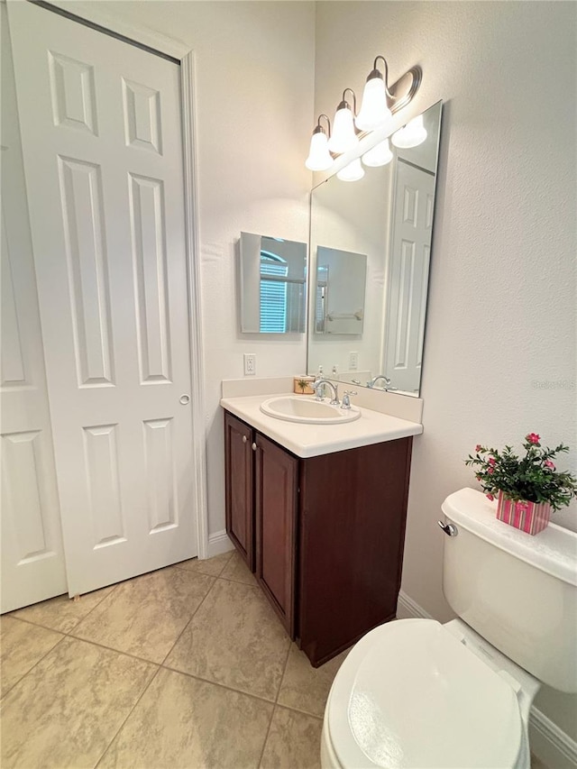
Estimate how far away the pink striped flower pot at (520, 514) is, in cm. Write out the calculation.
Endpoints: (496, 509), (549, 521)
Real span ≈ 13.8 cm
Apparent span = √((549 − 496)² + (521 − 509)²) = 54 px
Focal length ≈ 310 px
Depth = focal length × real span / apparent span = 310 × 13.8 / 54 = 79.2 cm
